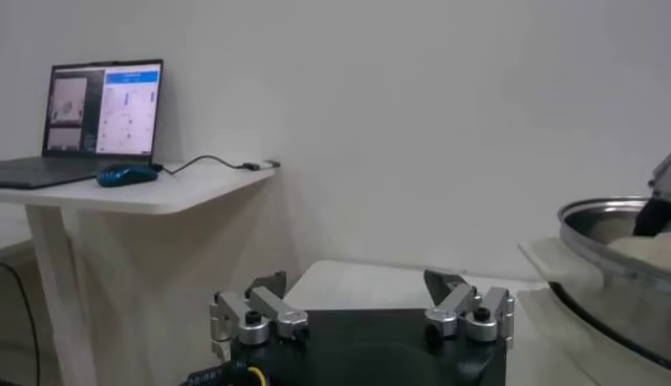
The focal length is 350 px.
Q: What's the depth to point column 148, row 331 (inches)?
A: Roughly 39.7 inches
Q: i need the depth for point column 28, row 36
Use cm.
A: Roughly 93.5 centimetres
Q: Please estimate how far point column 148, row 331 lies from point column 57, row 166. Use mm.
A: Roughly 544 millimetres
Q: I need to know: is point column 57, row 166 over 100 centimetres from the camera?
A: No
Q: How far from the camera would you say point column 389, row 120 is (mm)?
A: Roughly 695 millimetres
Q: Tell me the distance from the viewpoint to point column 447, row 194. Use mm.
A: Roughly 691 millimetres
